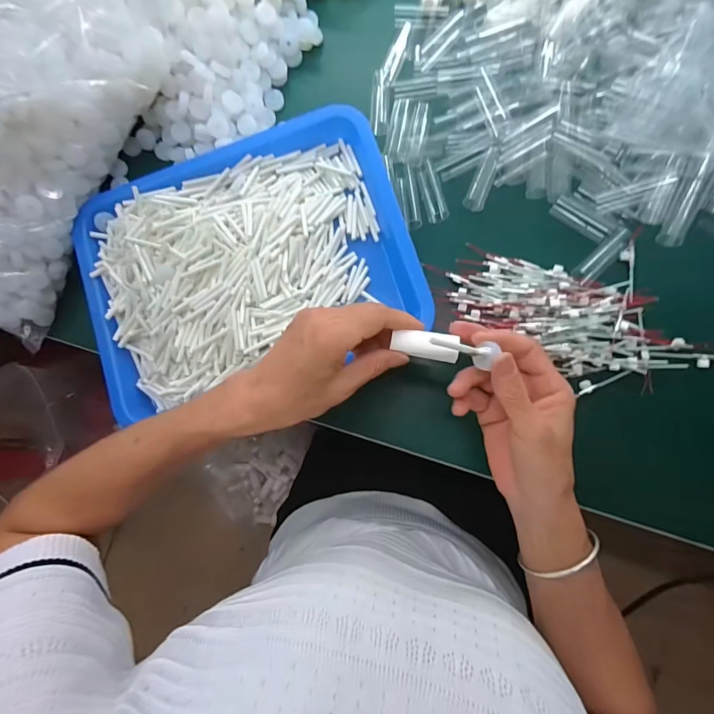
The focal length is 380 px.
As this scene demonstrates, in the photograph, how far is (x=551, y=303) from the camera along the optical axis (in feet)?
1.168

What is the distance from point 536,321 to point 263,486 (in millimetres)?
810

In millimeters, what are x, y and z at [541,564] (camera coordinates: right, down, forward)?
(142, 160, 297)

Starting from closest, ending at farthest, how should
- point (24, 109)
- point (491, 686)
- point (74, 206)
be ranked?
point (491, 686) < point (24, 109) < point (74, 206)

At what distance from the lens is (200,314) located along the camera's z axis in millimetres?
379

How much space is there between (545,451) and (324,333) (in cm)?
16.7

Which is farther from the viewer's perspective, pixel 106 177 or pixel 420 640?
pixel 106 177

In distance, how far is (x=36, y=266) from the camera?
15.36 inches

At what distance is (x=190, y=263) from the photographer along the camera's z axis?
15.05 inches

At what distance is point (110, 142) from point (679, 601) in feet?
5.662

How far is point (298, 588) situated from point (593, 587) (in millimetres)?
222

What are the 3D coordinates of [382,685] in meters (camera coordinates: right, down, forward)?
(0.014, 0.190, 0.222)

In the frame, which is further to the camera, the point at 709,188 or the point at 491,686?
the point at 709,188

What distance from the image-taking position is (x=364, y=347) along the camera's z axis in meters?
0.309

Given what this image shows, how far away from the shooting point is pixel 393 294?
1.284 feet

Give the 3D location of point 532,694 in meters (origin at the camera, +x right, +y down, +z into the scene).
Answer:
(0.108, 0.207, 0.236)

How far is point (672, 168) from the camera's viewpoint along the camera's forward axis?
35.0 centimetres

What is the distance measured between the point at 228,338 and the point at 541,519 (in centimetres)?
30.8

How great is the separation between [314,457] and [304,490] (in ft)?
0.166

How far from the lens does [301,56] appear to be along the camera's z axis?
1.411ft

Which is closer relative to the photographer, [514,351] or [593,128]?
[514,351]

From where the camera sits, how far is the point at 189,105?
403 mm

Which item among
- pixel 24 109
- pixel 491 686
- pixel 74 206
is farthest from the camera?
pixel 74 206
